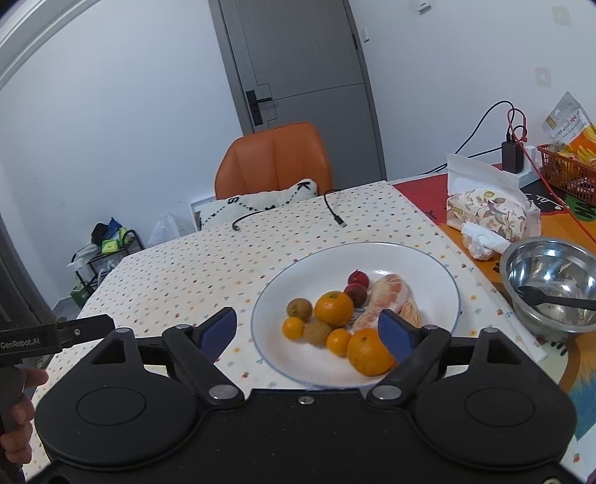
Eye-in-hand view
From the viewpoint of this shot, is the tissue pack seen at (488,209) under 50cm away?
Yes
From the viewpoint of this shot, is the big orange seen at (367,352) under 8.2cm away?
No
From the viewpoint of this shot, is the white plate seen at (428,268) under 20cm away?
No
